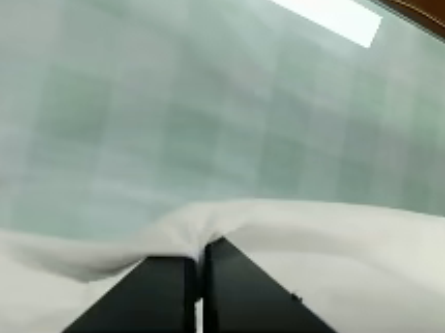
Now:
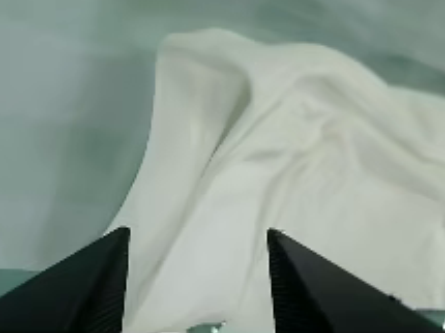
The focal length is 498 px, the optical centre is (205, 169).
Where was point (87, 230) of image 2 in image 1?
out of view
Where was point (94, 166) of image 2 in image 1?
out of view
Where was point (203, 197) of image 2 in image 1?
out of view
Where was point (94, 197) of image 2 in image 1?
out of view
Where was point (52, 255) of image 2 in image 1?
out of view
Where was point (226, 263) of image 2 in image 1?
out of view
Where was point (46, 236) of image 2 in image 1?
out of view
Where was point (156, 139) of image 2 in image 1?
out of view
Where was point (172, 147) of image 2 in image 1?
out of view
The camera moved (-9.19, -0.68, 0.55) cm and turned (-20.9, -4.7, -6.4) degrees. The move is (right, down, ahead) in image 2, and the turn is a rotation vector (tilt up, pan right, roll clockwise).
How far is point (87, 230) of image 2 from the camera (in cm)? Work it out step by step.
In image 1: out of view, so can't triangulate
Depth by eye ~ 26.8 cm
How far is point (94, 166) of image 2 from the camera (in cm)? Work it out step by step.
In image 1: out of view, so can't triangulate
Depth by eye ~ 25.5 cm
